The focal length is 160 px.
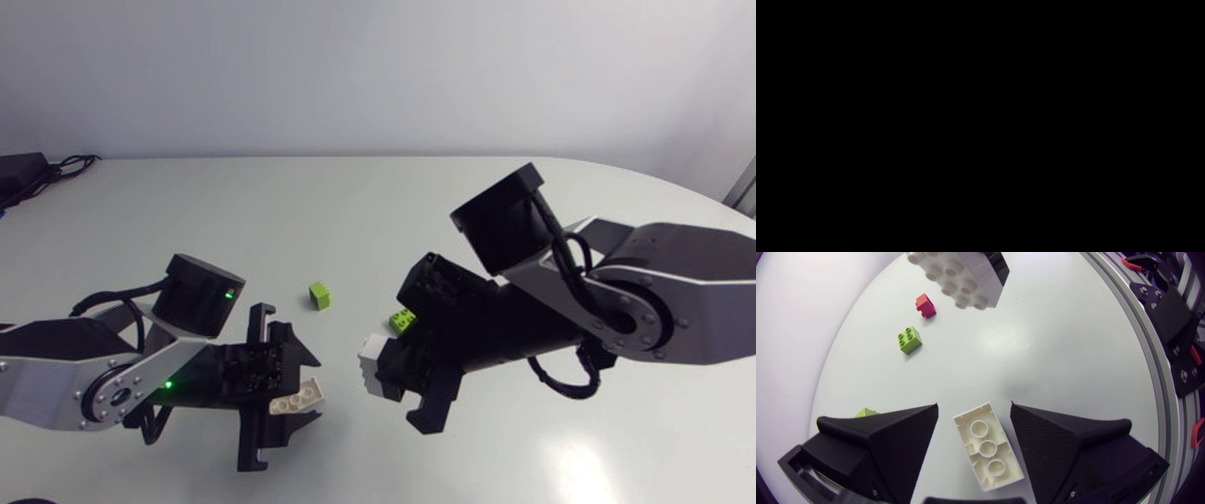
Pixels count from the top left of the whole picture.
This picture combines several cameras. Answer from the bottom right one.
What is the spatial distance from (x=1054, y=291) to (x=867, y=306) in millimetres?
556

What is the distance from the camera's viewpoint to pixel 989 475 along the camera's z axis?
0.307ft

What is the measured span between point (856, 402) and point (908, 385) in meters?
0.143

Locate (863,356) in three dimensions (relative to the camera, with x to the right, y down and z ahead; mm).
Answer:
(-243, -20, 293)

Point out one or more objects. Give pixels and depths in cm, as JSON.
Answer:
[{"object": "loose white brick", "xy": [987, 448], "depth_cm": 10.3}, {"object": "lime-green brick", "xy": [911, 338], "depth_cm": 22.0}, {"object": "small red brick", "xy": [925, 304], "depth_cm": 23.5}]

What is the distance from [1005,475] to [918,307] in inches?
9.83

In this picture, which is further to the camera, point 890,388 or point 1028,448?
point 890,388

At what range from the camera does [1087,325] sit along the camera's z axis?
15.5 cm

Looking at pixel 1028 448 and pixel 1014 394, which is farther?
pixel 1014 394

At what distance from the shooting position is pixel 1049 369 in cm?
15.2

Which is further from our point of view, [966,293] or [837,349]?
[837,349]

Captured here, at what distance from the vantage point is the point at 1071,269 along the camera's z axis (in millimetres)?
204

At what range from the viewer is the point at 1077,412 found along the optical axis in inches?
4.86

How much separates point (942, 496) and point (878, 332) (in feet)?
1.101

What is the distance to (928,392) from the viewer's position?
0.626 ft

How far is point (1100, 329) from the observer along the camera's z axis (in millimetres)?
146

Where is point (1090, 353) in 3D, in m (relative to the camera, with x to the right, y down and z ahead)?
(0.130, -0.013, 0.141)

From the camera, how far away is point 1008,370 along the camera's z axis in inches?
6.63
